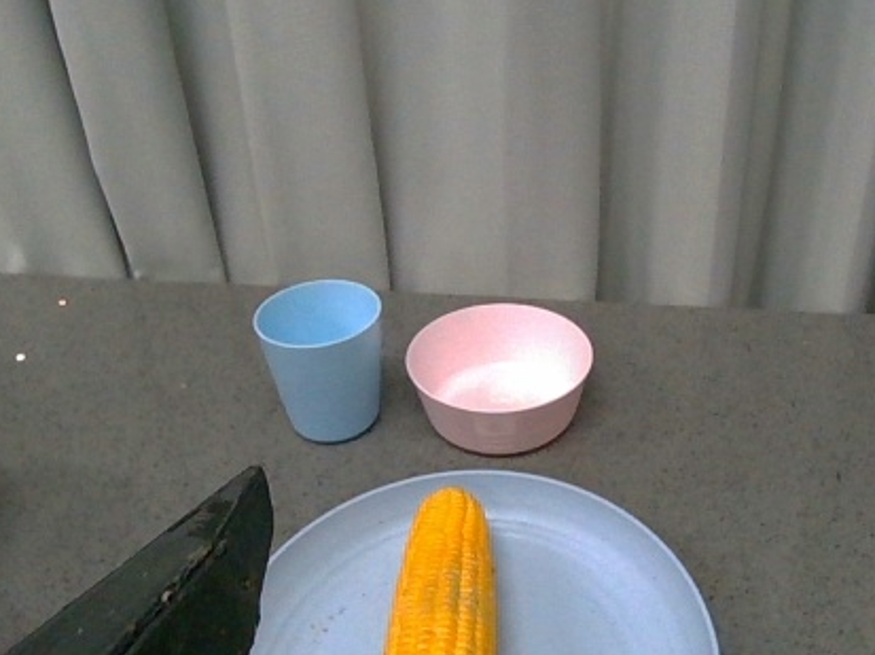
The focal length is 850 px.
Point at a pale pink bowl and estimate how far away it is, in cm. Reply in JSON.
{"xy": [501, 367], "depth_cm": 59.0}
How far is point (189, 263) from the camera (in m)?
0.708
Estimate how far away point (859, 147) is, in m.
0.612
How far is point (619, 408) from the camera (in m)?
0.567
